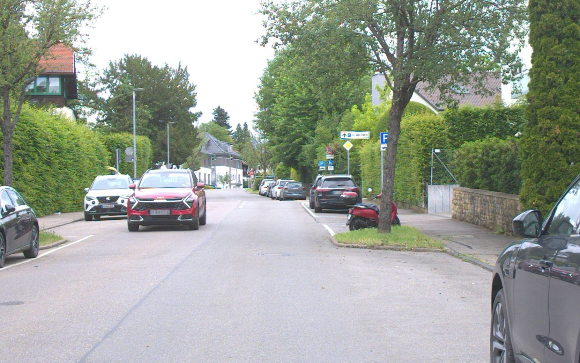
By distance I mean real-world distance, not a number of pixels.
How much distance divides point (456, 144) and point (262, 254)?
20.2m

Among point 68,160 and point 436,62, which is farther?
point 68,160

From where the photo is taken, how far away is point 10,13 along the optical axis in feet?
80.7

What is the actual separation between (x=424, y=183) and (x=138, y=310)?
1222 inches

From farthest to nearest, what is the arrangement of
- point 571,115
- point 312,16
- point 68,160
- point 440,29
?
1. point 68,160
2. point 440,29
3. point 312,16
4. point 571,115

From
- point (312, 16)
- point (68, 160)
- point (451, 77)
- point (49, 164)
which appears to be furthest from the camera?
point (68, 160)

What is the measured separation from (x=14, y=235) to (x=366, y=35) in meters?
10.5

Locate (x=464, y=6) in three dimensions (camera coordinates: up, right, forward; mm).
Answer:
(3582, 3604, 24714)

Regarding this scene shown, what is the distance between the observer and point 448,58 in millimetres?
25330

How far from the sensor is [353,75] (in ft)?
96.8

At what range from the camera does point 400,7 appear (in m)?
25.5

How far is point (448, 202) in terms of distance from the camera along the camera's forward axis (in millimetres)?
41786

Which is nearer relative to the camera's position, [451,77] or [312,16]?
[451,77]

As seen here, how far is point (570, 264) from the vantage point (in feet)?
20.0

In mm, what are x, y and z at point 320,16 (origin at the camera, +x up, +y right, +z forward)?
(3838, 707, 28124)

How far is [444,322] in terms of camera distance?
12.7 meters

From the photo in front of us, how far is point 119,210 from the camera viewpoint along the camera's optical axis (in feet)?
131

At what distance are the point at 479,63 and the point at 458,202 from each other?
14858mm

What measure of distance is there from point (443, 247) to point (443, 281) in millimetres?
7131

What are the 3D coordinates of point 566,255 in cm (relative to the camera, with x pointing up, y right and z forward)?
(-39, 146, 632)

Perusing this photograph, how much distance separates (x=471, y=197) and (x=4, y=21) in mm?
15105

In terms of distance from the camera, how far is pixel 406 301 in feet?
48.7

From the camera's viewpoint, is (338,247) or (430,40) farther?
(430,40)
